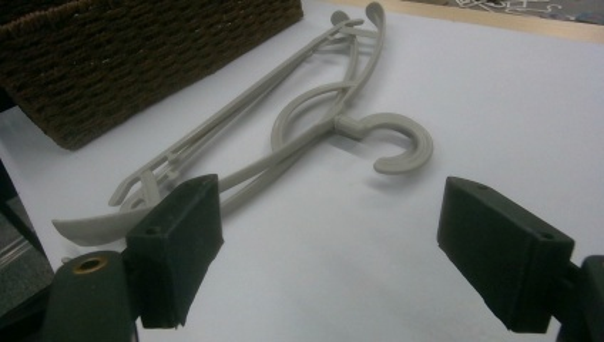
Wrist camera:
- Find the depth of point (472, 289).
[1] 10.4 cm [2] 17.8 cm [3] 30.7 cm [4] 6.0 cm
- 2
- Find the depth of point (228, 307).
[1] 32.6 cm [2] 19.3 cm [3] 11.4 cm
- 2
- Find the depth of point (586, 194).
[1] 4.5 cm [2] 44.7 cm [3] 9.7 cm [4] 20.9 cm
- 4
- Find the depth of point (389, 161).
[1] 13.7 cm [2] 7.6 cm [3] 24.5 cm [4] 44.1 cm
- 3
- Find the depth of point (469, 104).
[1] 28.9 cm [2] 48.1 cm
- 1
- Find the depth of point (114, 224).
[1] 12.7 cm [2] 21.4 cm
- 2
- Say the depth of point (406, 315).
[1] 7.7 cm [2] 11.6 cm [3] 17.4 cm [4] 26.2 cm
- 3
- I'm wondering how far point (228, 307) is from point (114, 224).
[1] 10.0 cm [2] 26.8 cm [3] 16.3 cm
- 1
